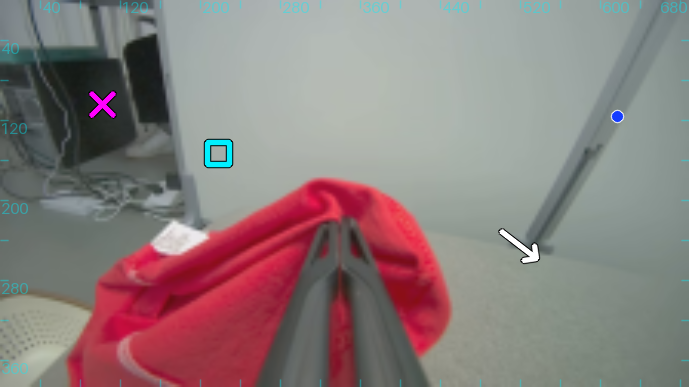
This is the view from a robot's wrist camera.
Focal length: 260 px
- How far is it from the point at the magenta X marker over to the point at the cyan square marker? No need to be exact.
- 98 cm
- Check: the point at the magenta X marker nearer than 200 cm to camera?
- yes
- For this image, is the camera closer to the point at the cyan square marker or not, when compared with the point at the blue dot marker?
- no
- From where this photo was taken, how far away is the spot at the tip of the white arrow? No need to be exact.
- 39 cm
